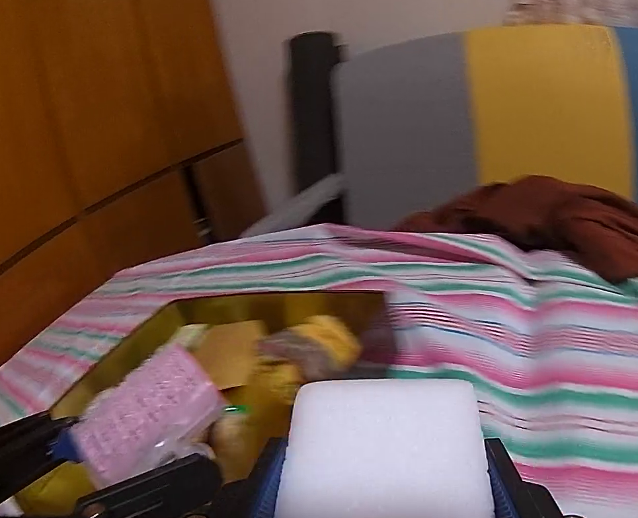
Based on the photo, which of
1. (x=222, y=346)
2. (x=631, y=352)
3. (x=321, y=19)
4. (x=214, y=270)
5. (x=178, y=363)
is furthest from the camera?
(x=321, y=19)

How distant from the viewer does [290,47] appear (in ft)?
3.906

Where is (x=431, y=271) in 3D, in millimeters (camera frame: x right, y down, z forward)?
(118, 12, 418)

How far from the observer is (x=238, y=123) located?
149.1cm

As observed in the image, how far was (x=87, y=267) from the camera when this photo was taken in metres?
0.941

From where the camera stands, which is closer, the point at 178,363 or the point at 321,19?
the point at 178,363

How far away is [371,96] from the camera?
1.030 m

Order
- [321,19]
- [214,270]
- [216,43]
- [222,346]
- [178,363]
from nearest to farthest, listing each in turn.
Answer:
[178,363], [222,346], [214,270], [321,19], [216,43]

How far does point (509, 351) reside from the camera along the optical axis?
0.280 metres

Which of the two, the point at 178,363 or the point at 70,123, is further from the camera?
the point at 70,123

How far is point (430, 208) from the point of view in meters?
1.002

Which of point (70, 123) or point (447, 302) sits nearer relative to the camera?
point (447, 302)

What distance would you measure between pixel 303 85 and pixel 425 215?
66.4 centimetres

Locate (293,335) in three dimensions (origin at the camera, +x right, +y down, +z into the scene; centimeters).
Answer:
(-1.8, 5.3, 27.8)

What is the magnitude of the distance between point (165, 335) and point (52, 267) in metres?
0.649

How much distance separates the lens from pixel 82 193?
0.932m

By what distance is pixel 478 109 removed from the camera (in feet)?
2.889

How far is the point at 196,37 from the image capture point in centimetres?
126.8

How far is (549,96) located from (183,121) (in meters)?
1.069

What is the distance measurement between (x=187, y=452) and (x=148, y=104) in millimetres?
1225

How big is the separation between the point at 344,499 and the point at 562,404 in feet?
0.642

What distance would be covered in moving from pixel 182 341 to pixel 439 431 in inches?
13.17

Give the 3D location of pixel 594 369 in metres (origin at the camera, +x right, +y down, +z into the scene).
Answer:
(0.191, 0.071, 0.228)
